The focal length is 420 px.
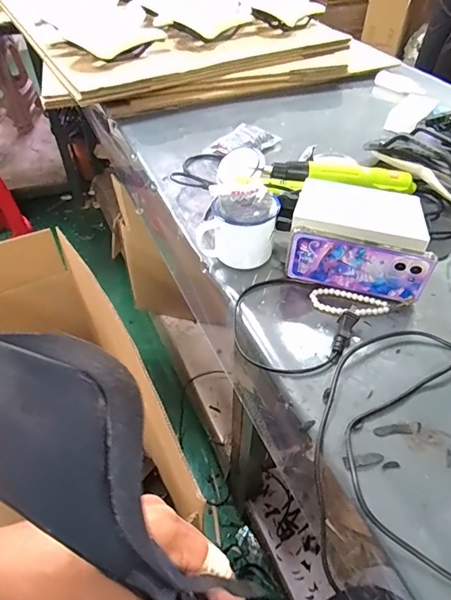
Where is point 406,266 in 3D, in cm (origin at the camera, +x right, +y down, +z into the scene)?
(21.2, -3.9, 49.7)

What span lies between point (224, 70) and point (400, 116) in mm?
396

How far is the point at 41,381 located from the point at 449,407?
0.409 m

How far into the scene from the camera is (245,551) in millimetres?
1071

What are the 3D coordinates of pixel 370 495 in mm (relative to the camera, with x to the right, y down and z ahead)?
(131, 175, 381)

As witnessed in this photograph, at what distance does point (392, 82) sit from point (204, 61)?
17.94 inches

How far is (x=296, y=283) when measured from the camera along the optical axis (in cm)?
56.5

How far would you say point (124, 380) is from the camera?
0.162 metres

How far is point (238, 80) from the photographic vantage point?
3.140ft

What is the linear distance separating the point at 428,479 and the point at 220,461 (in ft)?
2.594

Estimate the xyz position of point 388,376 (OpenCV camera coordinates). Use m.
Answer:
(0.178, 0.083, 0.462)

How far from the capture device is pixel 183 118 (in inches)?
36.36

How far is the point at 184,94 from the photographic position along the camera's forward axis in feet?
3.060

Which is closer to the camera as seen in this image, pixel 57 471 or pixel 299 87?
pixel 57 471

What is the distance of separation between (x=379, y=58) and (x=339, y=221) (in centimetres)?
81.7

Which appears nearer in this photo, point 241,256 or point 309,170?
point 241,256

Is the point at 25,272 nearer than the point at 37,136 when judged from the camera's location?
Yes

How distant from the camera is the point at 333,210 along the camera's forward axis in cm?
52.3

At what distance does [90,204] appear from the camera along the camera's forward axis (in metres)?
2.063

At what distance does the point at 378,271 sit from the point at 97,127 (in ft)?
2.720

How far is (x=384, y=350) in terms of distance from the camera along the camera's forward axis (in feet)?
1.605

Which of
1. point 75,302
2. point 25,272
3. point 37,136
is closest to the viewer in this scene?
point 25,272

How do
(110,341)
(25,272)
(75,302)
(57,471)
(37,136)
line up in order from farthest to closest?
(37,136), (75,302), (25,272), (110,341), (57,471)
